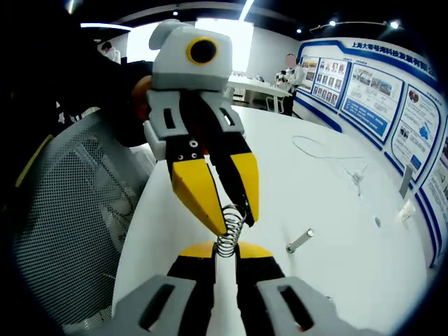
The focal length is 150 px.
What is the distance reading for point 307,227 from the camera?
224mm

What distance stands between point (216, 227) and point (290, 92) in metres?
2.612

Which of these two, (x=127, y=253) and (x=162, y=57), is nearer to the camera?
(x=162, y=57)

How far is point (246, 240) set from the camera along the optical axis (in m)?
0.198

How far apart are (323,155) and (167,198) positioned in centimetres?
50.4

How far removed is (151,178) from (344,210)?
0.437 m

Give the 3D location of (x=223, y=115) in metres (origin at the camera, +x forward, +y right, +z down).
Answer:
(0.122, -0.003, -0.050)

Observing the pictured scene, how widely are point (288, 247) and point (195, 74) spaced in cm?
25.3

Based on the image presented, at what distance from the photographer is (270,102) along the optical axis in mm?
2062

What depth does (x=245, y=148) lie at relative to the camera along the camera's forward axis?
110 millimetres

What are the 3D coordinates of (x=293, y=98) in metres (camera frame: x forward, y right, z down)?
(2.136, 1.163, -1.280)

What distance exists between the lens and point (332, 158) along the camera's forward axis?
43.9cm

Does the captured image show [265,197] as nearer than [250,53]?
Yes

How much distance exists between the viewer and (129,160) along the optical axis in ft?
0.759

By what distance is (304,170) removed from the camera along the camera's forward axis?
35.6cm

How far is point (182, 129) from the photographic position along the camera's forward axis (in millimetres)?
98

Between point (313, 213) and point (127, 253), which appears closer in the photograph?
point (127, 253)
